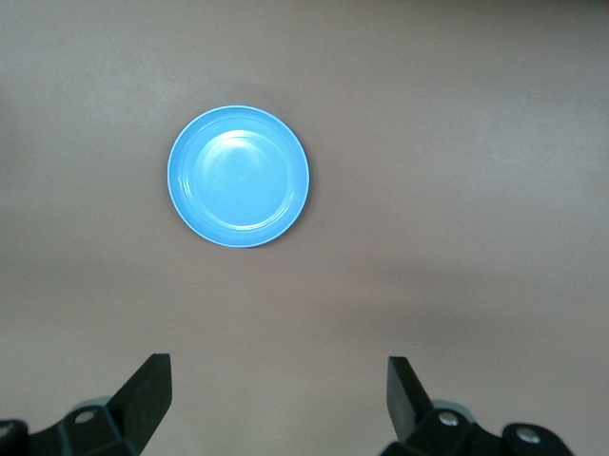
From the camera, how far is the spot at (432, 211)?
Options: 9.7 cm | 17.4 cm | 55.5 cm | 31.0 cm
55.5 cm
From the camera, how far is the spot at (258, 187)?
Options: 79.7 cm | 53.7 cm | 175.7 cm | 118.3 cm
53.7 cm
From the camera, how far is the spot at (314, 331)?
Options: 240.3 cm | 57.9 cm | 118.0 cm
57.9 cm
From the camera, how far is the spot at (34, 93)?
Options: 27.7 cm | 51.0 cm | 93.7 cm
51.0 cm
